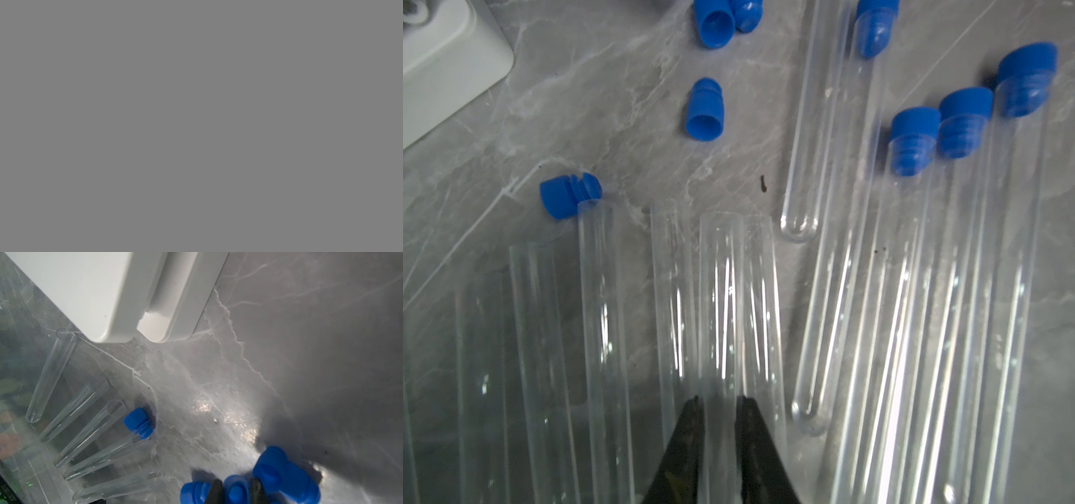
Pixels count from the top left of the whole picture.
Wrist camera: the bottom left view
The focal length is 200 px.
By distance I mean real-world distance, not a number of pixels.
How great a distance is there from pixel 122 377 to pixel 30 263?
0.283 ft

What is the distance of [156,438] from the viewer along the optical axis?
0.530 feet

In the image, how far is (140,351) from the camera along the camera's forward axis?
0.500ft

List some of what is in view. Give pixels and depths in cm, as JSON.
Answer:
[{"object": "blue stopper", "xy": [234, 498], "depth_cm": 8.1}]

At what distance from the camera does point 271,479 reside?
0.088 m

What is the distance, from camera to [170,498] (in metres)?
0.166

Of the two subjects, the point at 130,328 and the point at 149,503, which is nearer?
the point at 130,328

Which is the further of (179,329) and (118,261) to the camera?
(179,329)

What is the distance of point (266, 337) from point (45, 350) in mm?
237

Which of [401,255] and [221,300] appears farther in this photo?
[221,300]

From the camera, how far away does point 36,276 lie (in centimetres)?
9.7

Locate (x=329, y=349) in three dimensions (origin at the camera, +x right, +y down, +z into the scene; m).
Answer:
(0.059, -0.012, 0.082)

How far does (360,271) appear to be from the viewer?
7.1 cm

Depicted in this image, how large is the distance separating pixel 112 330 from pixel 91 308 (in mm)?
11

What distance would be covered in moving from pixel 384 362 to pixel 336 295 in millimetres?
33

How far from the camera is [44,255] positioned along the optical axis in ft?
0.300

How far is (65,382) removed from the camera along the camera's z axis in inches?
8.84

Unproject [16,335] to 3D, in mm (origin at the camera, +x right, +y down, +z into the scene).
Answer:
(-212, -46, 267)
